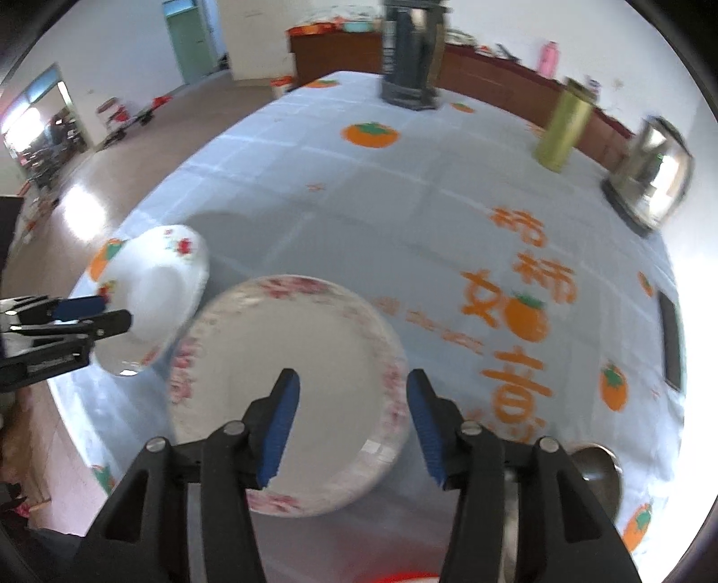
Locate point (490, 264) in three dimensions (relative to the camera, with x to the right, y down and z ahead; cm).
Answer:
(14.5, -4.4, 25.6)

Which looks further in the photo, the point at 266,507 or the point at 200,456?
the point at 266,507

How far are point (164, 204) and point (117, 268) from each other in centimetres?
13.6

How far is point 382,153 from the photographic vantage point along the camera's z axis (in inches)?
13.59

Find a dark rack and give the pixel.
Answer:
[411, 54]

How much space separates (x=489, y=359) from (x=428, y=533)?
0.506 ft

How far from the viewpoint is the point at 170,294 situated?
0.249m

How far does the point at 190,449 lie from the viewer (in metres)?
0.068

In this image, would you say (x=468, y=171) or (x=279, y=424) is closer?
(x=279, y=424)

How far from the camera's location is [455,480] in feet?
0.208

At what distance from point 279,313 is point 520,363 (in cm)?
21.2

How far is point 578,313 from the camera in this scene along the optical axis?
227 millimetres

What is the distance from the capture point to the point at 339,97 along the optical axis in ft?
1.500

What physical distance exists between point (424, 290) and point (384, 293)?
0.120 ft

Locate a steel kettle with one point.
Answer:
[650,175]

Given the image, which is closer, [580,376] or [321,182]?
[580,376]

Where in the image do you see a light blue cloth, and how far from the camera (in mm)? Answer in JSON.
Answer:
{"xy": [404, 215], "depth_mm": 287}

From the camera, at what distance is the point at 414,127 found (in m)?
0.386

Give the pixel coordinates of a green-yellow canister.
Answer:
(562, 130)

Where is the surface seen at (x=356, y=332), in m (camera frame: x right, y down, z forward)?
(0.004, 0.018, 0.194)

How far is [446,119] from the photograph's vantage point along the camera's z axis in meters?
0.409
